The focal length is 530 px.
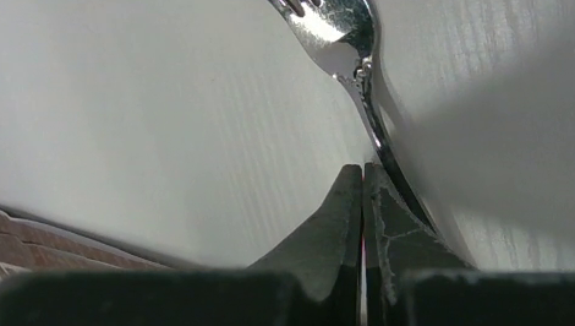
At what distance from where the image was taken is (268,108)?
17.0cm

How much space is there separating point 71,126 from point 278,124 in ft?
0.460

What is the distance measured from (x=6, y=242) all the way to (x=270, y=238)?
0.903ft

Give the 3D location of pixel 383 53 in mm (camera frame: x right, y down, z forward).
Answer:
(25, -28, 132)

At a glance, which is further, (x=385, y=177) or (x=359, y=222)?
(x=385, y=177)

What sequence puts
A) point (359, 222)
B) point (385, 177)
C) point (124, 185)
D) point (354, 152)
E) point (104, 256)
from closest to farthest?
point (359, 222) → point (385, 177) → point (354, 152) → point (124, 185) → point (104, 256)

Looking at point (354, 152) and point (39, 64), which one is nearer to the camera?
point (354, 152)

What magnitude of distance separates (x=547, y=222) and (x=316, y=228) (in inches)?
2.43

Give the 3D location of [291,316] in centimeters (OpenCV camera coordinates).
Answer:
(0.1, 1.1, 4.1)

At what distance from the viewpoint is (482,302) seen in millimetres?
33

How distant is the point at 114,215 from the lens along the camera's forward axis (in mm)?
280

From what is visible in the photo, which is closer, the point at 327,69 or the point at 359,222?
the point at 359,222

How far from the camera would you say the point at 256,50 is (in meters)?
0.162

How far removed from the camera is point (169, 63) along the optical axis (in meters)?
0.195

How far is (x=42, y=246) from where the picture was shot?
1.163ft

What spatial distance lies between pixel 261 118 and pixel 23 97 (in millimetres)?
172

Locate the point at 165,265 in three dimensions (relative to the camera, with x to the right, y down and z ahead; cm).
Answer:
(-5.6, 4.7, 26.5)

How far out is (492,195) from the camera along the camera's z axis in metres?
0.129

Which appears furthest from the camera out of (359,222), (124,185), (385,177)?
(124,185)

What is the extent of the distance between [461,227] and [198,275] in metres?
0.116

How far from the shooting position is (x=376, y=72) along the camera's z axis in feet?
0.446

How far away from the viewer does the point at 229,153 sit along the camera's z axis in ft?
0.638

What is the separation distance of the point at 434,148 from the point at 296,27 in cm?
5.0
